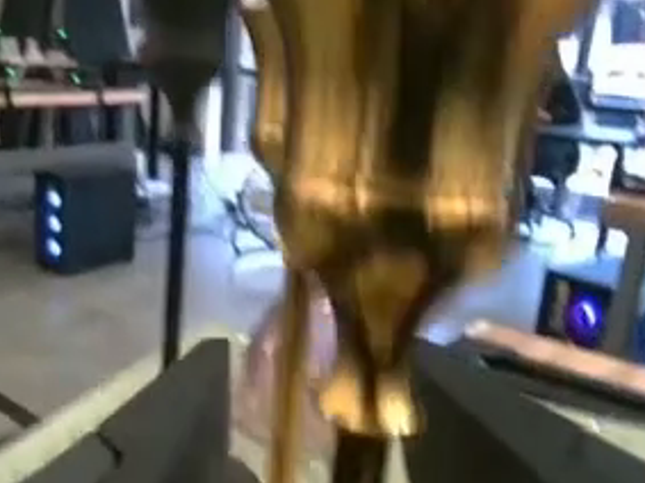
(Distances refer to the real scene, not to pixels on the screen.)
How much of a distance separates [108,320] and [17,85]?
4.171 ft

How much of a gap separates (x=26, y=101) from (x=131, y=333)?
4.112ft

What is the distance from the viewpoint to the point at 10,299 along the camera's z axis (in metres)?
3.12

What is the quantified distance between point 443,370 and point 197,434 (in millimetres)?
33

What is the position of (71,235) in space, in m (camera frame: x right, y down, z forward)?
(-1.257, -0.029, 3.591)

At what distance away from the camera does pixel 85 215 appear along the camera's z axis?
3.64 metres

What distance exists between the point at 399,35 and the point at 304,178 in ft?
0.04

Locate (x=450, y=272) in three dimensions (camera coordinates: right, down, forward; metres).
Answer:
(0.010, 0.003, 0.063)

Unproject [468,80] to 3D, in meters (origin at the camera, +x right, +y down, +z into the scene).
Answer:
(0.011, -0.012, 0.057)

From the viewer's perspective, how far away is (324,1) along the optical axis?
0.06 meters

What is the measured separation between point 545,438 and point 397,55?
0.04 meters

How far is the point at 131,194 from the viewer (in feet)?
12.65

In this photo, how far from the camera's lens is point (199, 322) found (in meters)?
3.18

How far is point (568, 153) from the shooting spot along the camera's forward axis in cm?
431.8

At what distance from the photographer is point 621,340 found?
204.6cm

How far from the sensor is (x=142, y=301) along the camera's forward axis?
3315mm

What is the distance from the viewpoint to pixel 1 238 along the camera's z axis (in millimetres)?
4017
